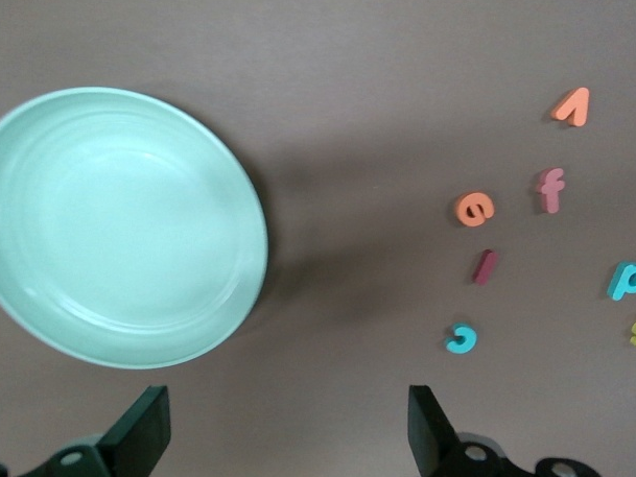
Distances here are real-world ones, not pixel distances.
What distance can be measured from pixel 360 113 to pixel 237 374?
0.748 feet

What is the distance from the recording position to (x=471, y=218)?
29.8 cm

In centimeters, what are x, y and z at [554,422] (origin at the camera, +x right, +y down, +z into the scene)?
(21.6, 16.8, 36.7)

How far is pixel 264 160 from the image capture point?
28.4 cm

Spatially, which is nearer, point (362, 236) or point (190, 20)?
point (190, 20)

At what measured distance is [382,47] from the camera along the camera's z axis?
0.875ft

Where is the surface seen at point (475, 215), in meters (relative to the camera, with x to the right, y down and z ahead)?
(0.116, -0.017, 0.297)

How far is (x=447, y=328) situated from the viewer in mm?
332

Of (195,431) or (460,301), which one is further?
(195,431)

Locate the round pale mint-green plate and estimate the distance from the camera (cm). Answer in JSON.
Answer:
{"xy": [41, 300], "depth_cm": 28.9}

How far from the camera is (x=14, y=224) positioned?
275 millimetres

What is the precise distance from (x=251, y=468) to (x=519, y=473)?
32.2cm

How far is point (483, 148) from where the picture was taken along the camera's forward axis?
290mm

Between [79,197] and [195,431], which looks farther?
[195,431]

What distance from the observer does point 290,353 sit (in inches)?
13.04

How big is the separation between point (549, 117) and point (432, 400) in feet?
0.79

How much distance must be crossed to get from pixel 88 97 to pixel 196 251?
11.9 centimetres

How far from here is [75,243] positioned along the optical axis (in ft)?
0.94
